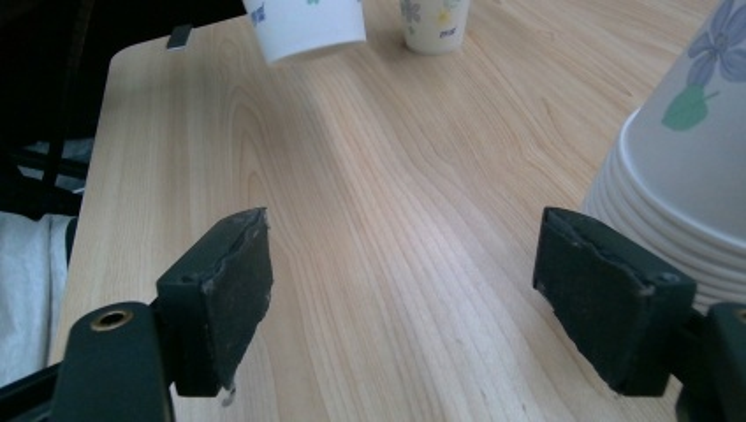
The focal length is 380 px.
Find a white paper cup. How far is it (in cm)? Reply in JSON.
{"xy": [303, 29], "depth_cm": 17.9}
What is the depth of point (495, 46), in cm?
34.4
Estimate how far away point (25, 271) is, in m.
0.26
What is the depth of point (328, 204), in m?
0.25
